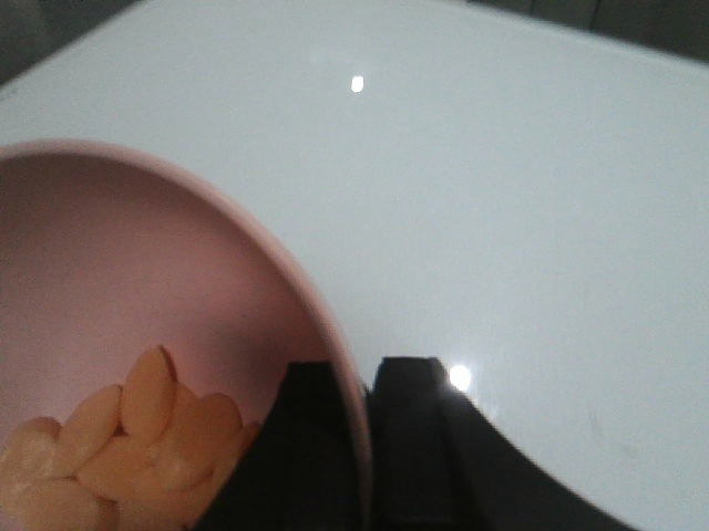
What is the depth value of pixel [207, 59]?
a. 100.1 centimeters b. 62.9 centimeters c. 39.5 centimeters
b
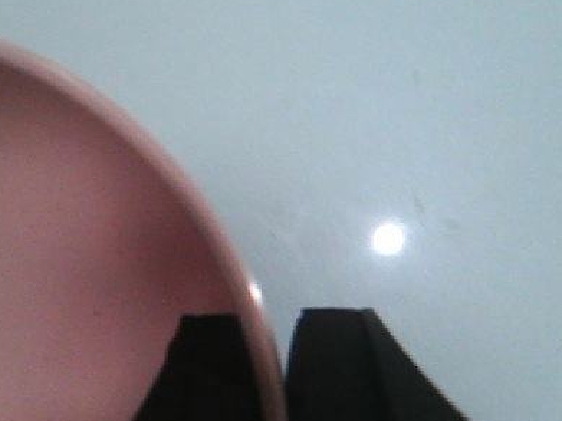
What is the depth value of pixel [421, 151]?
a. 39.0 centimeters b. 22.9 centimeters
a
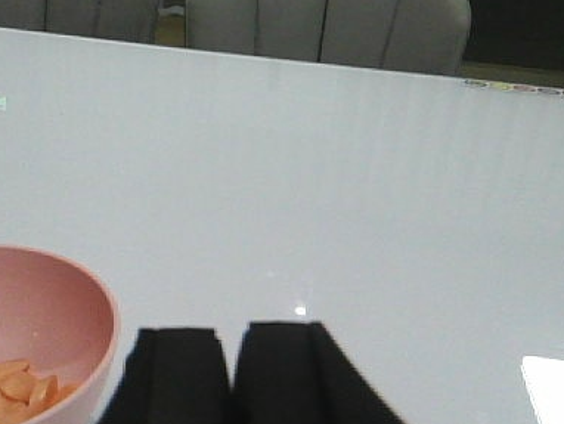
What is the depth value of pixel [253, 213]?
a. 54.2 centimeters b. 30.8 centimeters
a
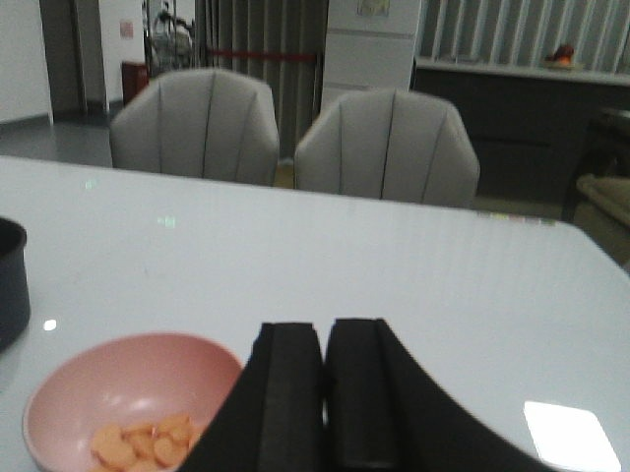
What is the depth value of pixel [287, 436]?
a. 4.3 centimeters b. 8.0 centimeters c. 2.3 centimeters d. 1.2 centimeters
b
